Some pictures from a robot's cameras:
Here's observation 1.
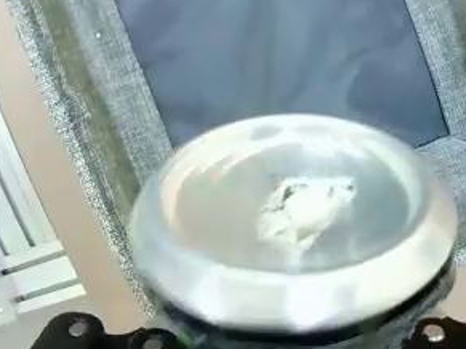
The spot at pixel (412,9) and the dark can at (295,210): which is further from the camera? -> the spot at pixel (412,9)
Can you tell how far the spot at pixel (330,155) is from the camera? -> 106 millimetres
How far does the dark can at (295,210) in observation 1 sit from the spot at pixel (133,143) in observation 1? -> 247 millimetres
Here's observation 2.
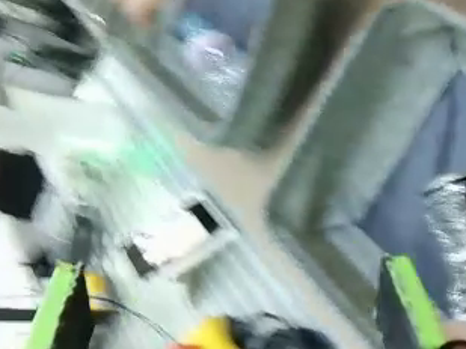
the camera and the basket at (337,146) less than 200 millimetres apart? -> no
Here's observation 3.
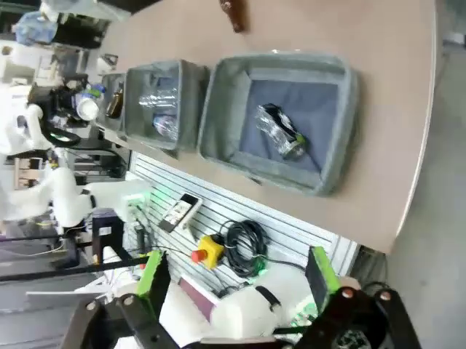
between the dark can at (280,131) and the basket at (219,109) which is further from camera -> the basket
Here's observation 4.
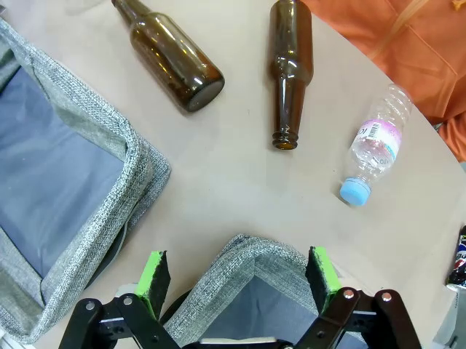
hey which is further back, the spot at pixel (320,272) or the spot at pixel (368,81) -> the spot at pixel (368,81)
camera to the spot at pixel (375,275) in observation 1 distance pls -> 87 millimetres
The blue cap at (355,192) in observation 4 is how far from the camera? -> 256 millimetres
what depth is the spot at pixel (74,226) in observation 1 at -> 366 millimetres
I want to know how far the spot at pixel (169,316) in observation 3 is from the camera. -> 389 millimetres
